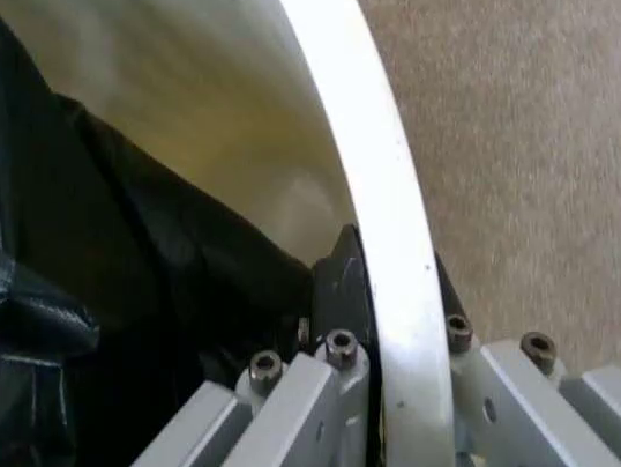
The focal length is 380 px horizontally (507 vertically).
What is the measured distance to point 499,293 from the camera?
335 mm

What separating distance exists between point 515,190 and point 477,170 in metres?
0.036

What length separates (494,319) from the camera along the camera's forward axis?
33.3 cm

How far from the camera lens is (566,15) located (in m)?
0.321

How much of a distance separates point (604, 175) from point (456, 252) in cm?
13.2

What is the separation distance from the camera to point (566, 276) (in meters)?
0.319

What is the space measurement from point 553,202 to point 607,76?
0.092 meters

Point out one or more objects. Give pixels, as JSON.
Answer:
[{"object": "garbage bag", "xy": [61, 309]}]

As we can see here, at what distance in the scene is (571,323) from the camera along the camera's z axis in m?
0.316

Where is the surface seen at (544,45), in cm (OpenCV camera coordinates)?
(20.8, -12.5, 32.7)

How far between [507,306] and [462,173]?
99 millimetres

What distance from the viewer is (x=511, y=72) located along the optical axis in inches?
13.15

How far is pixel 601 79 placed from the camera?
0.316 m

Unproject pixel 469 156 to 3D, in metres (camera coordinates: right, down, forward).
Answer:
(0.148, -0.054, 0.345)

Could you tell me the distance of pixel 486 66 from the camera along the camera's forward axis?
0.339 m
